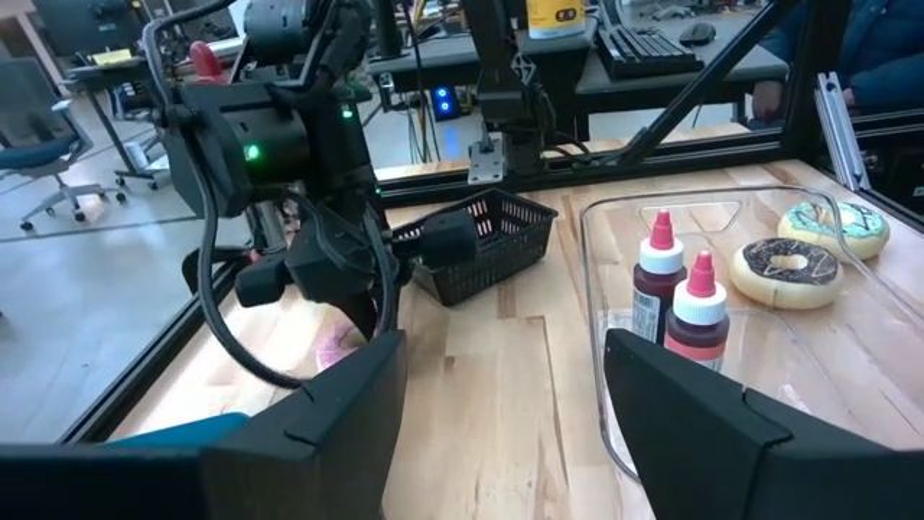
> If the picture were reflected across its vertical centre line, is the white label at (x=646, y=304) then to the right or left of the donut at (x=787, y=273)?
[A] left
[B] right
B
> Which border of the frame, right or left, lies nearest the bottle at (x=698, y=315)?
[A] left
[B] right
B
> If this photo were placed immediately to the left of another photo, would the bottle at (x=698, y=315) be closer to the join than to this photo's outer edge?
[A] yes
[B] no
A
